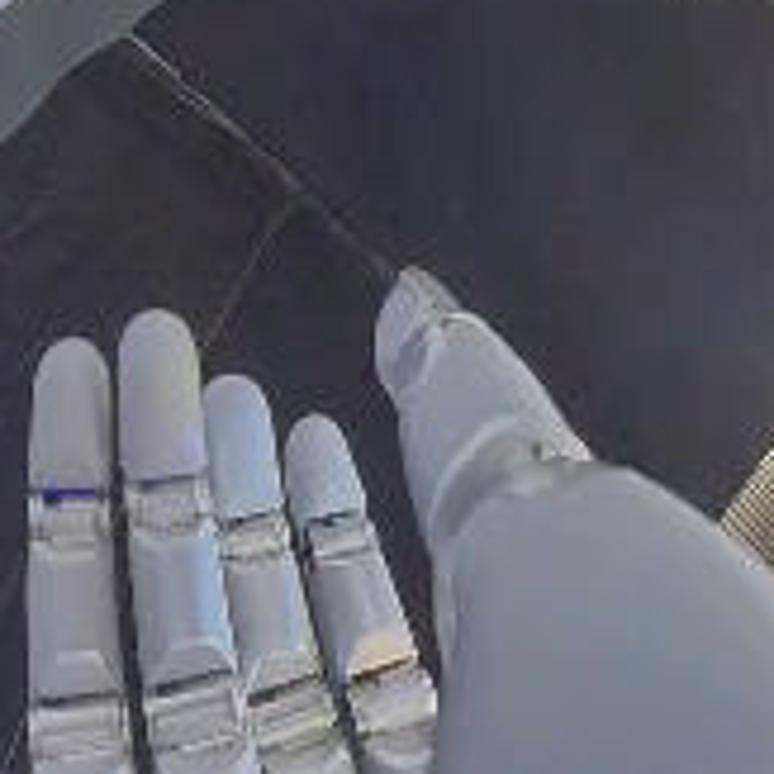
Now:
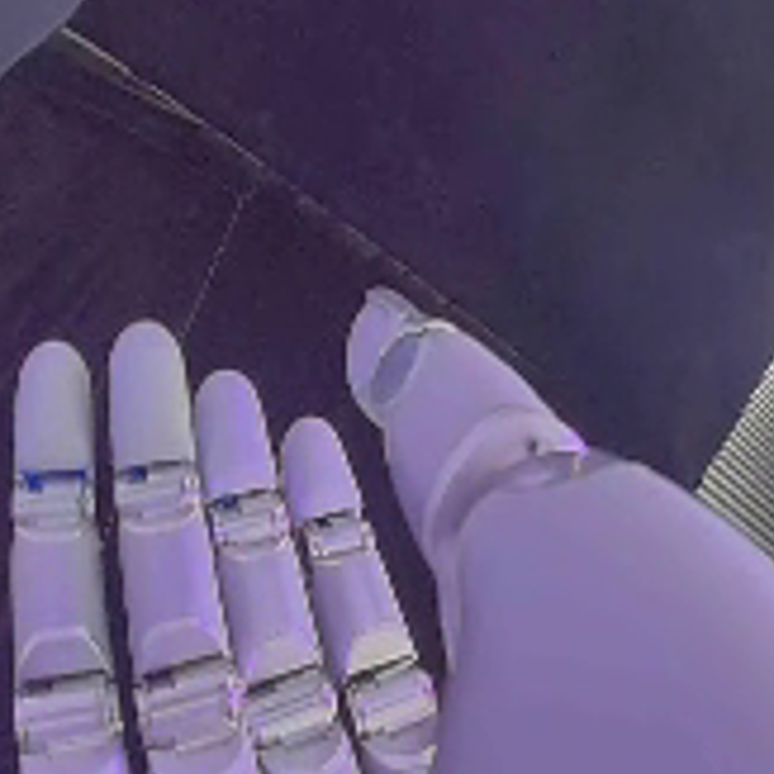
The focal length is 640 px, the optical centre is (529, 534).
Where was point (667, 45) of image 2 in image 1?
[696, 119]
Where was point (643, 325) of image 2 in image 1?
[654, 388]
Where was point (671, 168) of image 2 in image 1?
[692, 239]
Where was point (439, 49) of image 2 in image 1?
[477, 98]
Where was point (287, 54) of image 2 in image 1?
[332, 84]
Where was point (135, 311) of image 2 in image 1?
[157, 302]
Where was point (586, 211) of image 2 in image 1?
[606, 271]
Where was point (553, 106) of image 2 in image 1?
[582, 166]
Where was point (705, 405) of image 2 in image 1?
[709, 473]
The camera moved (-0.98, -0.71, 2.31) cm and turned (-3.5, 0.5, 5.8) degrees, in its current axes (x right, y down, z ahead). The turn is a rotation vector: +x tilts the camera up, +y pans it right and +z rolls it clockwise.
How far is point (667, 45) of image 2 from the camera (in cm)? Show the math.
Same point in image 1: (696, 119)
Lens distortion: too large to triangulate
Depth by eye: about 87.7 cm
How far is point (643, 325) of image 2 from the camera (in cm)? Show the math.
Same point in image 1: (654, 388)
Lens distortion: too large to triangulate
Depth by eye: about 108.6 cm
